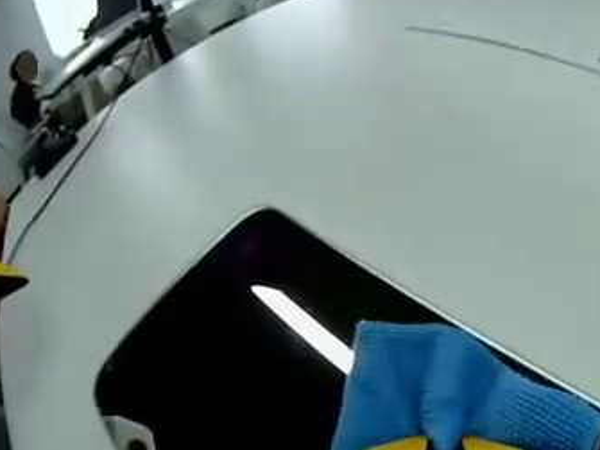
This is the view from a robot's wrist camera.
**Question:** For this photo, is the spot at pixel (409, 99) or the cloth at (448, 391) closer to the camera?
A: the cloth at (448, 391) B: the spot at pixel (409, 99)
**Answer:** A: the cloth at (448, 391)

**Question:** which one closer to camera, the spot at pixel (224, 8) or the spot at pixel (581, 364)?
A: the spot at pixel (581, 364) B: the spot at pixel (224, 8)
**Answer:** A: the spot at pixel (581, 364)

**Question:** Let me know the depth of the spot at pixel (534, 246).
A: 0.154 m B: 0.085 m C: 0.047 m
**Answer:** A: 0.154 m

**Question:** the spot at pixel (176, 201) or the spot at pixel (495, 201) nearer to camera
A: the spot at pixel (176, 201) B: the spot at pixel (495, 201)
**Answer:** B: the spot at pixel (495, 201)

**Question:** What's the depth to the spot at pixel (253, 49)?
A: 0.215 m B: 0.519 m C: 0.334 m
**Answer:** B: 0.519 m

